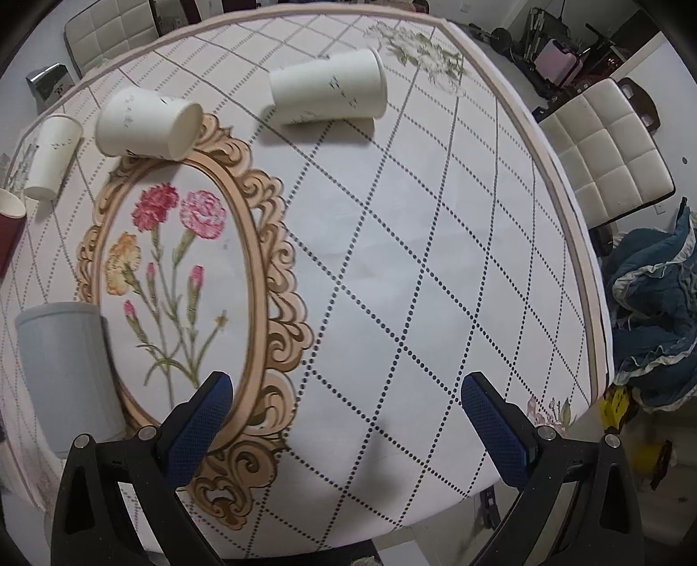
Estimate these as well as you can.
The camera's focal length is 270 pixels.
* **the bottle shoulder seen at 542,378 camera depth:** not visible
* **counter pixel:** 437,260
